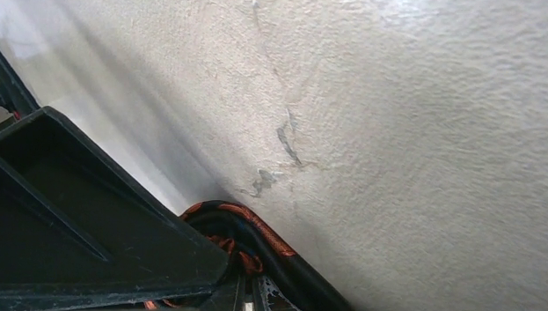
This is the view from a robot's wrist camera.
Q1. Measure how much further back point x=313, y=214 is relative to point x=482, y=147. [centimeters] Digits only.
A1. 4.6

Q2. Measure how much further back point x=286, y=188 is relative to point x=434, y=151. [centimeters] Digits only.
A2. 4.3

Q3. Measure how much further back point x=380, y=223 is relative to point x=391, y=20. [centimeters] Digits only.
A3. 2.4

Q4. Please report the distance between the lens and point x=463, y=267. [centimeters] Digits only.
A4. 7.8

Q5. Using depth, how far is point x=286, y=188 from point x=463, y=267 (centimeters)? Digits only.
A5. 5.2

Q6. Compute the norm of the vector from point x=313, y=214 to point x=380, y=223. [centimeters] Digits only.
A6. 2.4

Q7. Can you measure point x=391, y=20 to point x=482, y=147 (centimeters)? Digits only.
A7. 2.6

